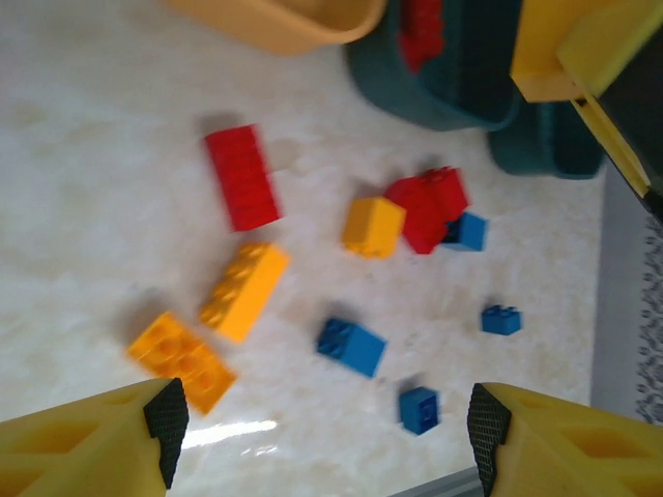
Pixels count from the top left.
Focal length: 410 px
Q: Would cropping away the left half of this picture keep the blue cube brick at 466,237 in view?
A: yes
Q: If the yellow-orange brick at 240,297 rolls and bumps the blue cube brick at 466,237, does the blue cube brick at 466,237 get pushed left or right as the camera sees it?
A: right
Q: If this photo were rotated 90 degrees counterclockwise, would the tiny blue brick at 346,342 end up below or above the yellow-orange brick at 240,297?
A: above
